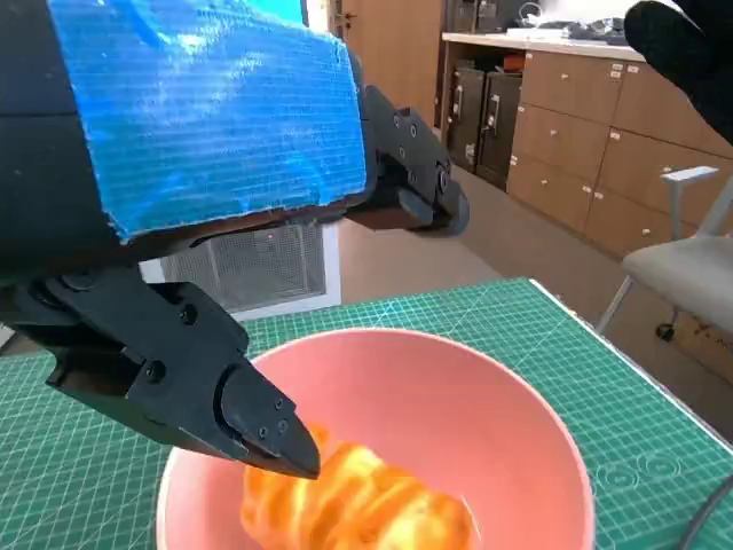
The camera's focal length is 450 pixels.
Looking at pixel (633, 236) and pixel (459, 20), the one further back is pixel (459, 20).
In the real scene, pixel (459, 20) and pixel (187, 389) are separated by 4.04 meters, point to point.
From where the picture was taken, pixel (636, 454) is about 0.32 meters away.
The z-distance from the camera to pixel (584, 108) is 2.01 meters.
